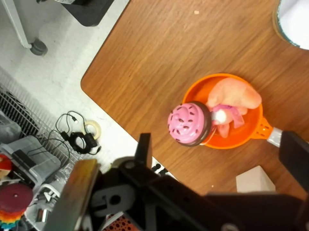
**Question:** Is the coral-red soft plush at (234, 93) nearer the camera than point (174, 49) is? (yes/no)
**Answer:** Yes.

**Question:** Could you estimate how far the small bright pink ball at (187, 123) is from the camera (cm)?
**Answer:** Approx. 23.1 centimetres.

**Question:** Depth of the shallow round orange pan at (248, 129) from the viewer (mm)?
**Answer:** Approx. 257 millimetres.

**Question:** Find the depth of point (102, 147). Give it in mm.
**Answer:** Approx. 1380 millimetres.

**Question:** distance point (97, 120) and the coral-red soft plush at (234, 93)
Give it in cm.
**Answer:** Approx. 117.1 centimetres.

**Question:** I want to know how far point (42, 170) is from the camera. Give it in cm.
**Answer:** Approx. 122.4 centimetres.

